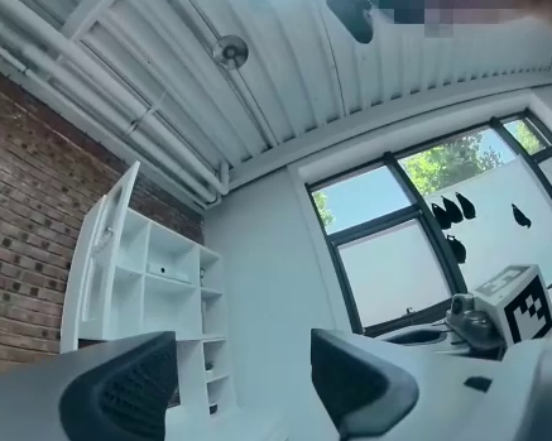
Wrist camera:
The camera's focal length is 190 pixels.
For this image, determine the depth of the point at column 312, row 121. (in centimeters) Digits only.

207

Is the point at column 425, row 188 nearer the camera than the point at column 166, row 123, or is it the reverse?

point at column 166, row 123

I'm wondering how far the point at column 263, row 192 is from the point at column 425, row 188. (in centimeters) Digits only.

182

Need the camera-distance difference: the point at column 263, row 192 minus the point at column 262, row 114. (in centimeters) Digits only.

31

How far from the camera would you say the point at column 339, row 81 is in centimeters? Digits only.

168

From where this photo was taken, how far away is the point at column 294, row 81 in centimeters? Digits only.

162

